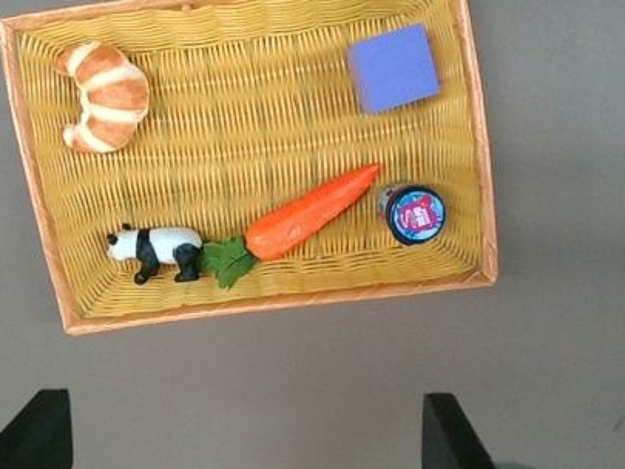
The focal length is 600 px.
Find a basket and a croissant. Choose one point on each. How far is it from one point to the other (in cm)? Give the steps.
Basket: pixel (256, 119), depth ≈ 57.2 cm
Croissant: pixel (113, 87), depth ≈ 52.1 cm
Gap in the image plane ≈ 12.5 cm
Depth gap = 57.2 - 52.1 = 5.1 cm
Distance = √(gap in the image plane² + depth gap²) = √(12.5² + 5.1²) = 13.5 cm
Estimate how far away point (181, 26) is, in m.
0.531
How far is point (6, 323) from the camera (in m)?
0.605
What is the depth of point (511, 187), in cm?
57.9
